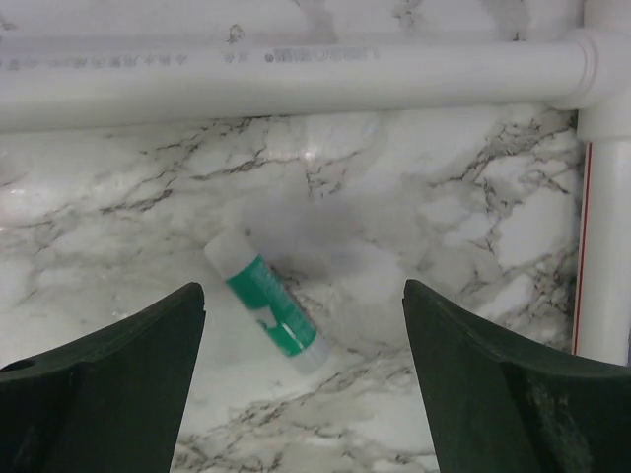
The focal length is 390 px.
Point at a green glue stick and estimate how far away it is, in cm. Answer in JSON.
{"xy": [244, 270], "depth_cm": 16.5}
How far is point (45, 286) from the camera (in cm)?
16.6
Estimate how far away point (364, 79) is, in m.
0.15
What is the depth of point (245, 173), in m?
0.17
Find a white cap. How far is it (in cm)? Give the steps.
Location: (229, 251)
Edge pixels: (213, 266), (246, 239)
Size in pixels = √((246 − 213)² + (266 − 239)²) = 43 px
True size ≈ 1.9 cm
Distance from the camera = focal length × true size ÷ size in pixels = 390 × 1.9 ÷ 43 = 17.2 cm
